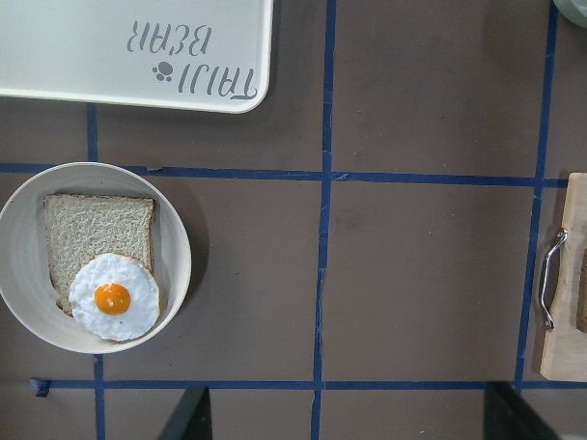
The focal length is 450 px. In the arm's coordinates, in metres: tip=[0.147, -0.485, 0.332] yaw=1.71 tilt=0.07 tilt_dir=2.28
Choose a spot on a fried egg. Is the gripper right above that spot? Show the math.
Fried egg: pixel (114, 291)
Going straight down, the gripper lands at: (305, 261)
Error right in the picture ≈ -0.197 m
Error up in the picture ≈ -0.021 m
Picture right, in the arm's axes = (cos(yaw), sin(yaw)) = (cos(1.71), sin(1.71)) = (-0.139, 0.990)
Picture up, in the arm's axes = (-sin(yaw), cos(yaw)) = (-0.990, -0.139)
Move = error right × picture right + error up × picture up = -0.197 × (-0.139, 0.990) + (-0.021) × (-0.990, -0.139) = (0.048, -0.192) m
Goal = tip + move = (0.147, -0.485) + (0.048, -0.192) = (0.195, -0.677) m
Distance to move = √(0.048² + (-0.192)²) = 0.198 m
Lined up (within 0.02 m)? 0.198 ≥ 0.02, so no
